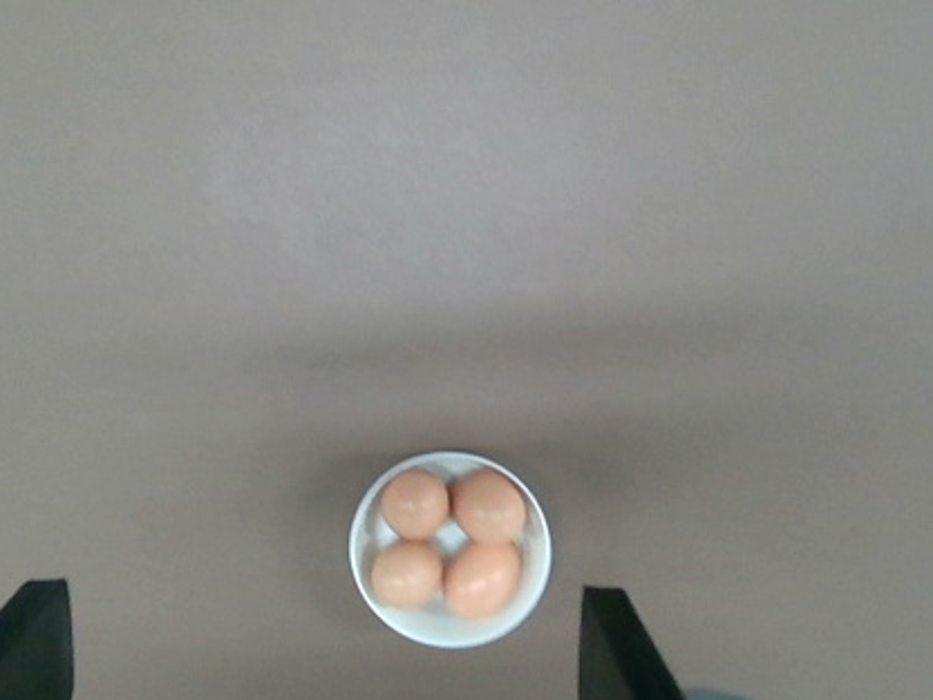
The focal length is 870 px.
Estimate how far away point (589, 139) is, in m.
0.544
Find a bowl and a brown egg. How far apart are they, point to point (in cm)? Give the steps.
Bowl: at (432, 627), depth ≈ 52.9 cm
Brown egg: at (482, 578), depth ≈ 51.5 cm
Gap in the image plane ≈ 4.5 cm
Depth gap = 52.9 − 51.5 = 1.4 cm
Straight-line distance = √(gap in the image plane² + depth gap²) = √(4.5² + 1.4²) = 4.7 cm
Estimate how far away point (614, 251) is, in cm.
54.9
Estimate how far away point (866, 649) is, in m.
0.559
